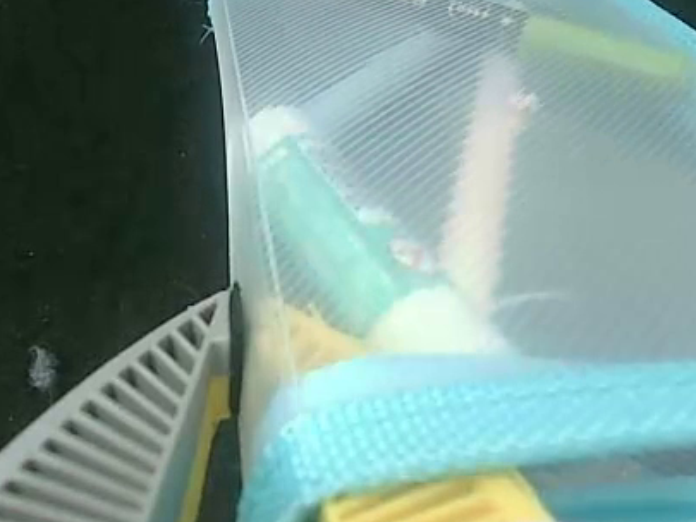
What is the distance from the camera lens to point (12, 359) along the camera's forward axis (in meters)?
0.233

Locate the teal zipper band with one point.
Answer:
(562, 414)

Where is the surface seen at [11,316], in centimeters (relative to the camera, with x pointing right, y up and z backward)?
(-10.2, -1.7, -23.6)

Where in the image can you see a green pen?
[339, 232]

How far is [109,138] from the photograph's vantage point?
25.2 cm

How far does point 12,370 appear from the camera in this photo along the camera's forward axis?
0.232 meters

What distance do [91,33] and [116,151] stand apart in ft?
0.145

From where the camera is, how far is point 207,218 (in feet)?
0.817

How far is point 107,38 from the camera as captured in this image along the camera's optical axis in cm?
25.9

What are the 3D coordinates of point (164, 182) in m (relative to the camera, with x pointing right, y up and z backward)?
(-0.060, 0.025, -0.250)

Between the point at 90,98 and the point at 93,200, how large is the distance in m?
0.035

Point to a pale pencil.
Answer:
(476, 196)

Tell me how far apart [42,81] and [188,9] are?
0.181 ft

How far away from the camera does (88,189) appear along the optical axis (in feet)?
0.810

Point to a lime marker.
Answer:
[597,42]

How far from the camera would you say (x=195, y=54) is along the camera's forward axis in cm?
26.2

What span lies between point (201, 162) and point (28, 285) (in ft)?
0.216

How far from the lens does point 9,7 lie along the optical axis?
0.258m
